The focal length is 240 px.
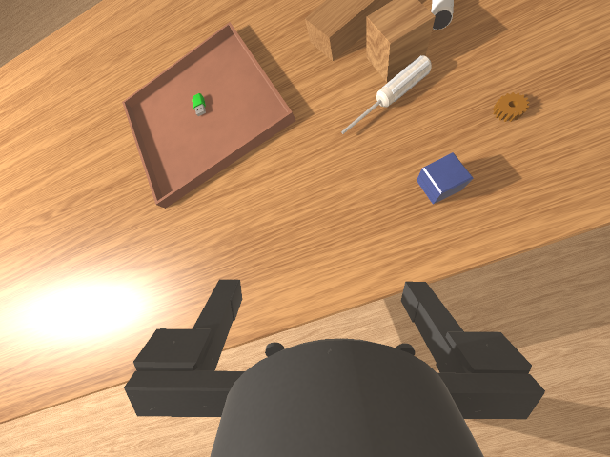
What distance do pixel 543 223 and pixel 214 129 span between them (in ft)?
1.177

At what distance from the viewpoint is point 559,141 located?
206 mm

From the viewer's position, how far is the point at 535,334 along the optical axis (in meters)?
0.837

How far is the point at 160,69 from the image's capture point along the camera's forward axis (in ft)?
1.220

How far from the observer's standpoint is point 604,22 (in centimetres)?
22.0

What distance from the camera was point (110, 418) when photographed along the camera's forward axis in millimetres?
1176

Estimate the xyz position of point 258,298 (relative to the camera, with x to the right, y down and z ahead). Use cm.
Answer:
(-4.8, 7.2, 24.2)

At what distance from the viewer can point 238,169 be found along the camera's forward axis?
0.287 meters

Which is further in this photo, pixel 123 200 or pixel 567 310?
pixel 567 310

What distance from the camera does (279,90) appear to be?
0.300m

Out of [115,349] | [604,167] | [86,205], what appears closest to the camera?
[604,167]

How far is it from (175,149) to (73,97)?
0.282m

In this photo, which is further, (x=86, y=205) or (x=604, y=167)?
(x=86, y=205)

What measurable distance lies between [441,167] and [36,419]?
7.245ft

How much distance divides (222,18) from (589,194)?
0.496 meters

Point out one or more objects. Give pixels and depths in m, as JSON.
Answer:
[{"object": "tray", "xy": [210, 133], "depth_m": 0.309}, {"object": "screwdriver", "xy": [398, 86], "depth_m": 0.238}, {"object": "USB stick", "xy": [198, 104], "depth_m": 0.316}, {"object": "gear", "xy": [511, 107], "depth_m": 0.215}, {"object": "block", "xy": [339, 24], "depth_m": 0.263}]

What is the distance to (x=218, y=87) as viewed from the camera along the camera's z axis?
0.325 metres

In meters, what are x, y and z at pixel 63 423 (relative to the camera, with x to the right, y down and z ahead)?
(-1.270, 1.025, 1.237)
